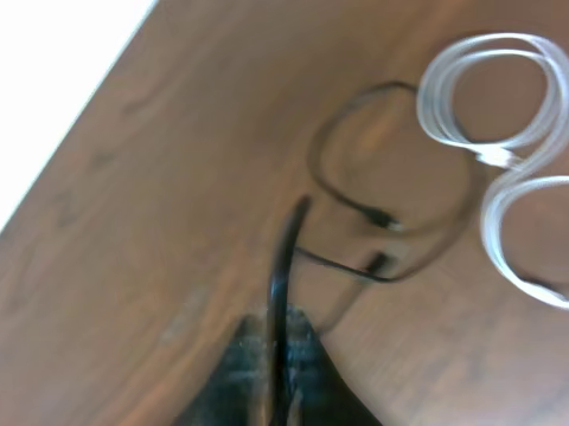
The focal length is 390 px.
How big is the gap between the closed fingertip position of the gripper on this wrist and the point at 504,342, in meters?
0.27

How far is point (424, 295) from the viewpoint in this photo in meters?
0.32

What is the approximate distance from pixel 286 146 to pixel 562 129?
224 millimetres

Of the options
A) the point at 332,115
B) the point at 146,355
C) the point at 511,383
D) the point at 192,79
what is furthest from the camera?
the point at 192,79

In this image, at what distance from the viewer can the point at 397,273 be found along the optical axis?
0.33 meters

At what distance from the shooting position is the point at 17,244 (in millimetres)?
505

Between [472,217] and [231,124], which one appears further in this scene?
[231,124]

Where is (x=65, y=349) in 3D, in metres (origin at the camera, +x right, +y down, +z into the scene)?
(-0.263, 0.165, 0.446)

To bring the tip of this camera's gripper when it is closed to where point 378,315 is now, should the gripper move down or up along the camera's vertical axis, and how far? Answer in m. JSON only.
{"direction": "down", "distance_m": 0.052}

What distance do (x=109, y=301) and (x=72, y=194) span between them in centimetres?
15.1

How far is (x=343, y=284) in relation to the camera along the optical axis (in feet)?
1.12

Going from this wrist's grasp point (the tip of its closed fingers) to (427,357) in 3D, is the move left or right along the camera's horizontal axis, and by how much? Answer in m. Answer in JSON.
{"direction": "right", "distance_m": 0.118}

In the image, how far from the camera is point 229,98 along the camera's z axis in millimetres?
415

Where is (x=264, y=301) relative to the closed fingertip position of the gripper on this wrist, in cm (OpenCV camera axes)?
(-1.3, 4.9, 27.2)

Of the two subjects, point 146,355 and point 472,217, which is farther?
point 146,355

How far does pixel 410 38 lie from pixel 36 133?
17.82 inches

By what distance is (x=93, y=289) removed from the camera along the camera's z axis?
44.5 cm

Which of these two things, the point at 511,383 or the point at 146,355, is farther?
the point at 146,355

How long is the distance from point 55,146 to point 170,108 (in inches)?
7.48

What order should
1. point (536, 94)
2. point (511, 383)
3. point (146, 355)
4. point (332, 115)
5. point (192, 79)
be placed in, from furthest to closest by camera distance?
1. point (192, 79)
2. point (146, 355)
3. point (332, 115)
4. point (536, 94)
5. point (511, 383)

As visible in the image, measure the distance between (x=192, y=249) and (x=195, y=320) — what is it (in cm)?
7.3

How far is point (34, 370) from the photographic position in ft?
1.51

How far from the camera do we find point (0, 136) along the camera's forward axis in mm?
445

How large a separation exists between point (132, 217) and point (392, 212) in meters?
0.29

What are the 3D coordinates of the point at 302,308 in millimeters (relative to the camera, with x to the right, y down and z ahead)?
(16, 87, 352)

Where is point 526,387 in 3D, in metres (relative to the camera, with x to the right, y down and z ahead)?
(0.174, 0.126, 0.285)

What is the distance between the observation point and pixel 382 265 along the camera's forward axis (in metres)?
0.33
